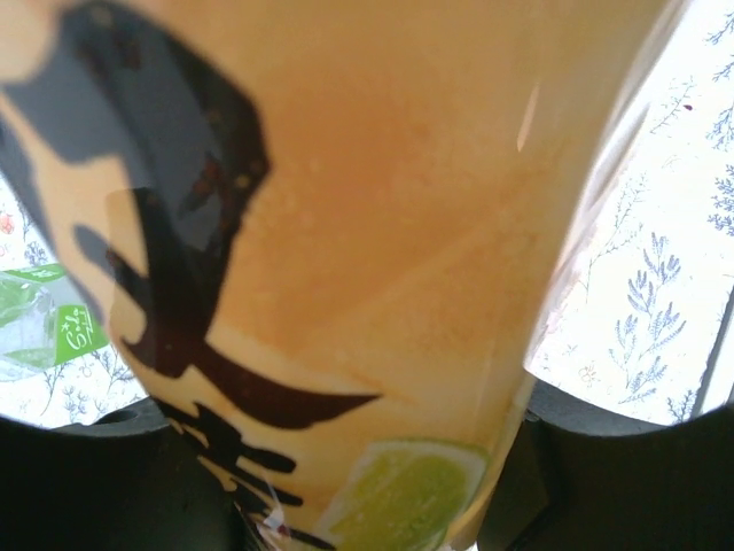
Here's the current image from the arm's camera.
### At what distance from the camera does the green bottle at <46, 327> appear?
0.257 m

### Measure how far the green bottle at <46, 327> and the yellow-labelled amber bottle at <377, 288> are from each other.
0.276 m

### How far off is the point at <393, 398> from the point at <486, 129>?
0.036 m

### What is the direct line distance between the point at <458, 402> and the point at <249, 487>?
0.039 m

